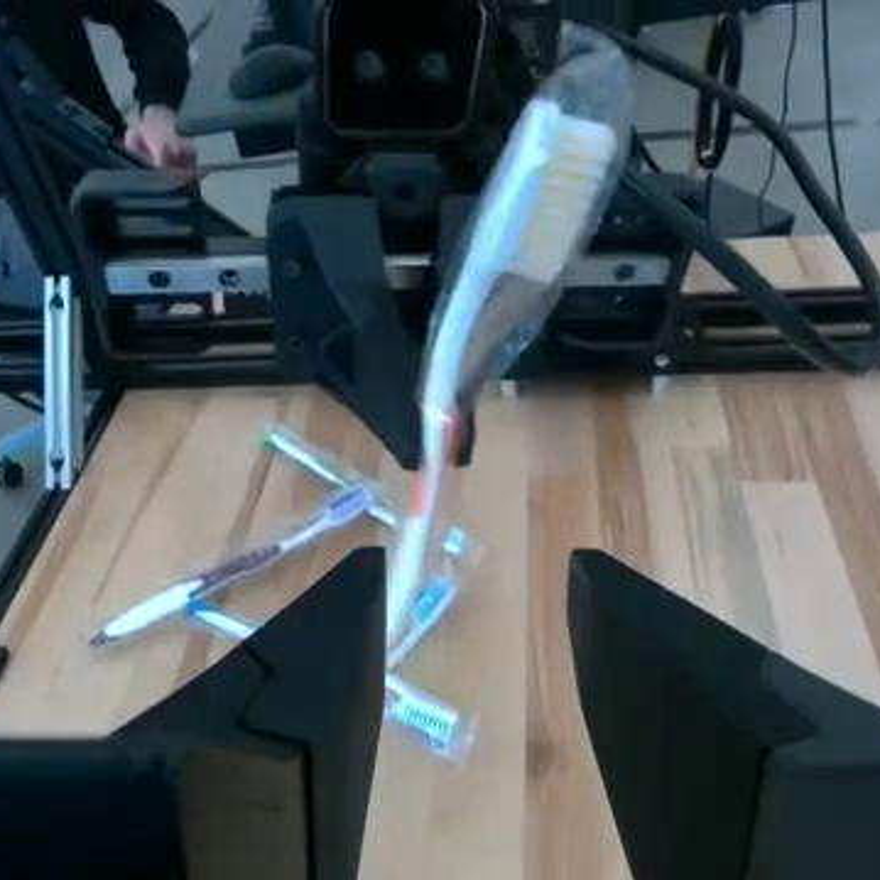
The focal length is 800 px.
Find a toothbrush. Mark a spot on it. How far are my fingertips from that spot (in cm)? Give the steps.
Where the fingertips would meet: at (479, 579), depth: about 10.9 cm
Toothbrush: at (349, 501), depth: about 51.1 cm
Ahead = object depth - fingertip depth = 51.1 - 10.9 = 40.2 cm
Right of the fingertips: about -4.5 cm
Down from the fingertips: about 1.8 cm
Straight-line distance = sqrt(ahead^2 + right^2 + down^2) = sqrt(40.2^2 + (-4.5)^2 + 1.8^2) = 40.5 cm
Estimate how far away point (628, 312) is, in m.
0.550
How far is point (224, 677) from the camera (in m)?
0.068
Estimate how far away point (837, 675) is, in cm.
39.7
